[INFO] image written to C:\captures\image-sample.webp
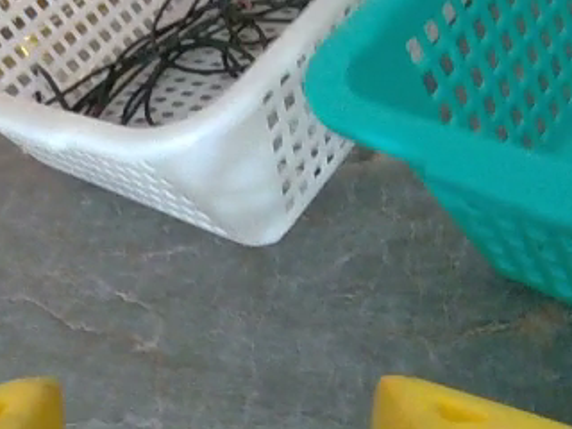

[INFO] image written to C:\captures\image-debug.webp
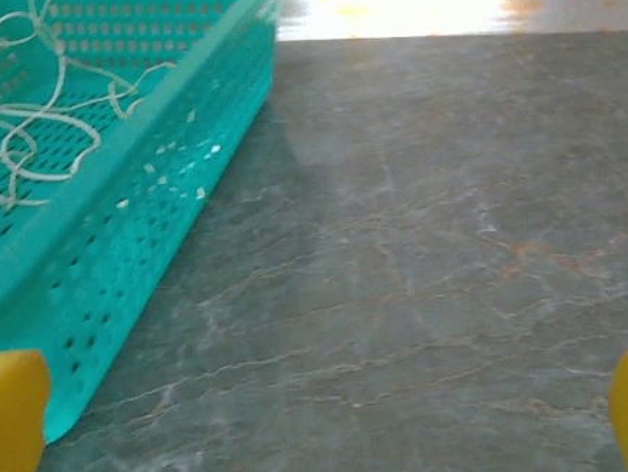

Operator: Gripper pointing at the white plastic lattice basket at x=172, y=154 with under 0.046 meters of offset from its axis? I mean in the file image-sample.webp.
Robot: Yes
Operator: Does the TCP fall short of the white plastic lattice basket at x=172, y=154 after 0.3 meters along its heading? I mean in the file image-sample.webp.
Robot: No
